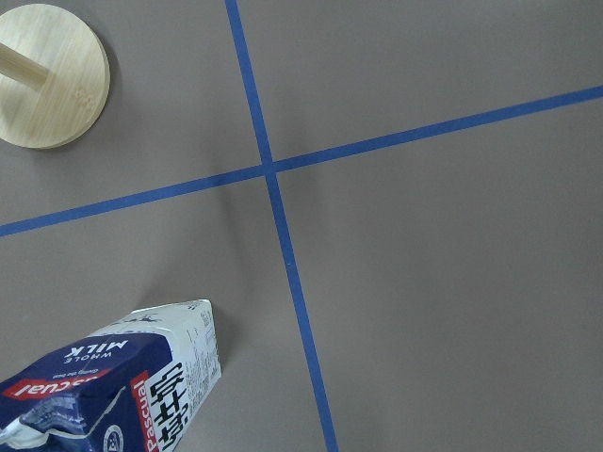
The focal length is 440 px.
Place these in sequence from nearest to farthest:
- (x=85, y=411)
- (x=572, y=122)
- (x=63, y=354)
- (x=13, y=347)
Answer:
1. (x=85, y=411)
2. (x=63, y=354)
3. (x=572, y=122)
4. (x=13, y=347)

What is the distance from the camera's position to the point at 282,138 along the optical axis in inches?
15.39

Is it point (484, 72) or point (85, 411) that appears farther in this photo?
point (484, 72)

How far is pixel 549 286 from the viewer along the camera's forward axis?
1.255 ft

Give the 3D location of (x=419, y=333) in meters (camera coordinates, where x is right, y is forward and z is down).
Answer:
(0.105, 0.389, 0.093)

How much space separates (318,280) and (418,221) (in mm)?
102

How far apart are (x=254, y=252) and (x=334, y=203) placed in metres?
0.08

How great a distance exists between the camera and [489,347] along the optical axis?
38.7 centimetres

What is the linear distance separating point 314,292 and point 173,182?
16.1 centimetres

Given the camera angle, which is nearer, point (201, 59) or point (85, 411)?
point (85, 411)

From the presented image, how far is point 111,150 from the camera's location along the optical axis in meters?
0.40

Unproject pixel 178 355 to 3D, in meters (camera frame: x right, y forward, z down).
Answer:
(-0.084, 0.299, 0.087)

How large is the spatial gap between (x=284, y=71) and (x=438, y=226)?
194 millimetres

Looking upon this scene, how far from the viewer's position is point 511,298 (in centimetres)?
38.5

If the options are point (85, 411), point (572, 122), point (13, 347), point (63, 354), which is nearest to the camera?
point (85, 411)

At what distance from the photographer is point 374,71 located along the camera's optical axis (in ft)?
1.26

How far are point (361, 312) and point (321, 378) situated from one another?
2.74 inches

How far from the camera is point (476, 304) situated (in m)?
0.39

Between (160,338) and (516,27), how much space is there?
1.255ft

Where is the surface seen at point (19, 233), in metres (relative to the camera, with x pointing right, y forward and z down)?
(-0.262, 0.405, 0.004)

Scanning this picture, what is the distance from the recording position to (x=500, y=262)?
384 mm

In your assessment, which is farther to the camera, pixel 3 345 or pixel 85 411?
pixel 3 345

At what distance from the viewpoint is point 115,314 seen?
1.322 feet
